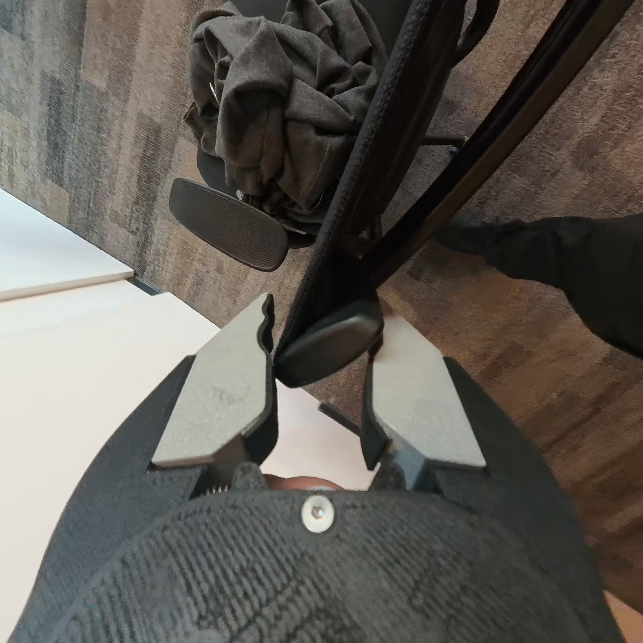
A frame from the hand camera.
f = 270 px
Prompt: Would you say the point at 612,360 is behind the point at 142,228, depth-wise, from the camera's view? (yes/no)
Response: No.

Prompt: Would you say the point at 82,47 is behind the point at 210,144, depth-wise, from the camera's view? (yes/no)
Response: Yes.

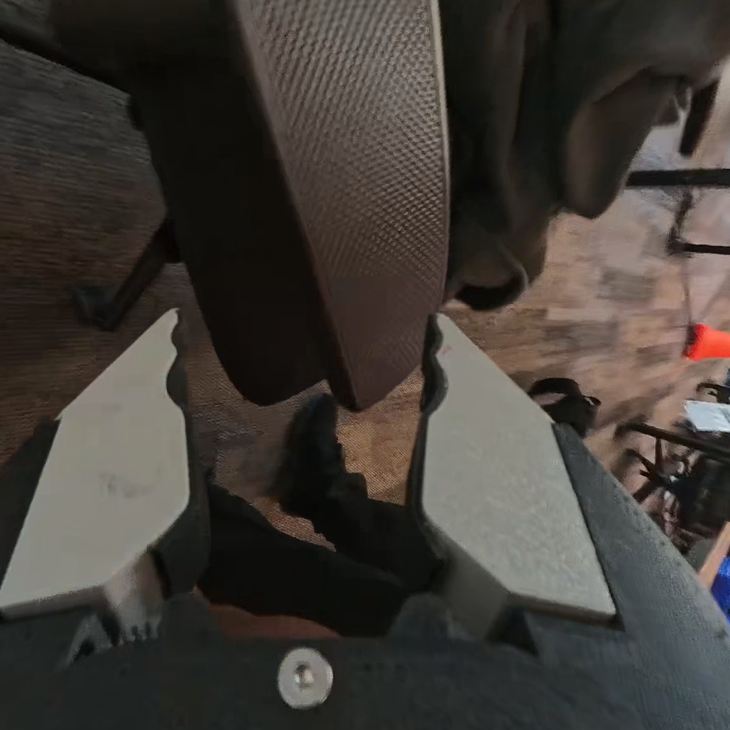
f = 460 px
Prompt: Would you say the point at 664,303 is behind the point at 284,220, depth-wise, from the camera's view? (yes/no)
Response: Yes.

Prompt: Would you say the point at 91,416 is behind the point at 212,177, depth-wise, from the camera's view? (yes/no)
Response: No.

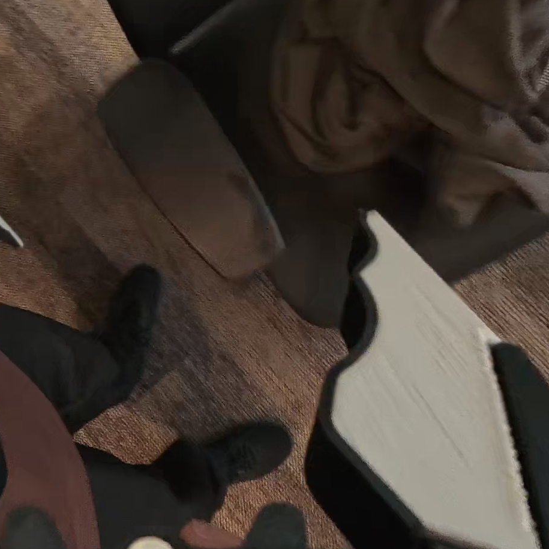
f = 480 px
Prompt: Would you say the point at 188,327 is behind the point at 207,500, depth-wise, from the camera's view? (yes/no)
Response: Yes.

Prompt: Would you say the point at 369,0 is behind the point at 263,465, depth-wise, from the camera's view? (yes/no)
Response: No.

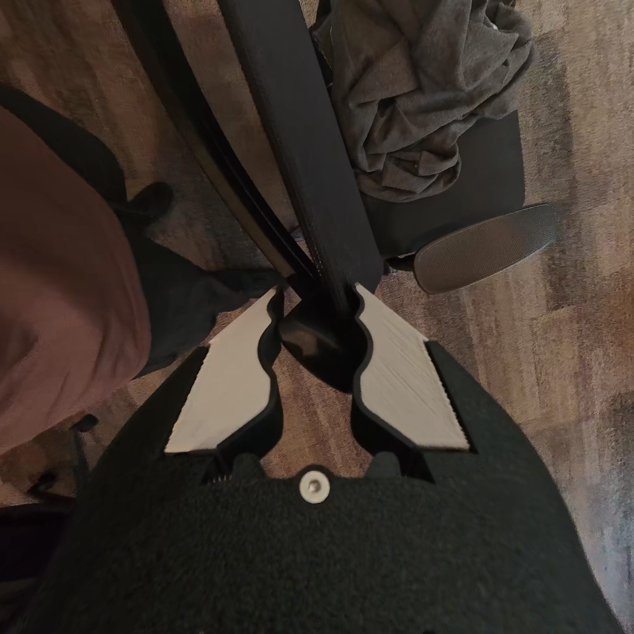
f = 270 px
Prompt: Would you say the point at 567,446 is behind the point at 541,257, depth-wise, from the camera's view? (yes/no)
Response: Yes.

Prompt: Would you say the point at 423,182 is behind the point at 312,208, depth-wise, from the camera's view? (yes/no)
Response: Yes.

